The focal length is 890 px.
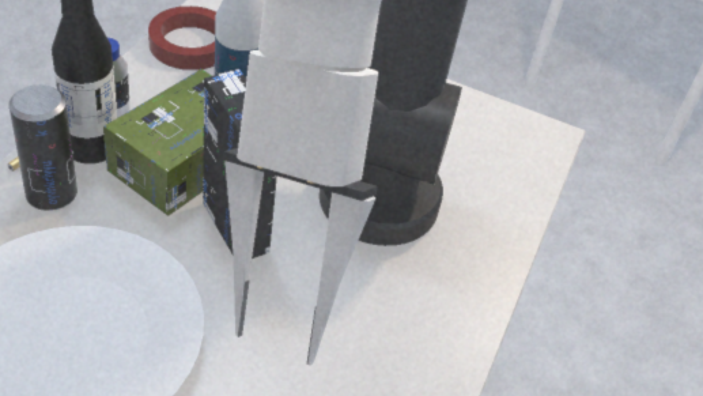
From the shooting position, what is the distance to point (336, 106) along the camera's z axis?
0.475 m

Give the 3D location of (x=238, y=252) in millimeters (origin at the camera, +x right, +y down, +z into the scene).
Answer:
(-69, 33, 541)

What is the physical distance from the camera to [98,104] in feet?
3.060

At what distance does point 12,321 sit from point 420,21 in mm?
470

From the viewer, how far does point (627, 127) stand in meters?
2.213

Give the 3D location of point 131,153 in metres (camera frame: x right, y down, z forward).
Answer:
(-0.231, -0.047, 0.927)

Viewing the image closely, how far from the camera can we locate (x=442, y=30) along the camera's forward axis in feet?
2.678

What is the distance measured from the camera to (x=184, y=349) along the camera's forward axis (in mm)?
819

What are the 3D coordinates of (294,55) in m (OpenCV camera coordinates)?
(-0.030, -0.076, 0.466)

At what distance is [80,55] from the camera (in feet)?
2.901

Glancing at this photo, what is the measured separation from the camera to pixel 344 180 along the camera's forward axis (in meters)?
0.490

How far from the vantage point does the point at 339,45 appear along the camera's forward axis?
46.6 centimetres

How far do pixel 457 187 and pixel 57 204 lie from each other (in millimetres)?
445

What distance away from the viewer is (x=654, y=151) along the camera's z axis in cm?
216.0
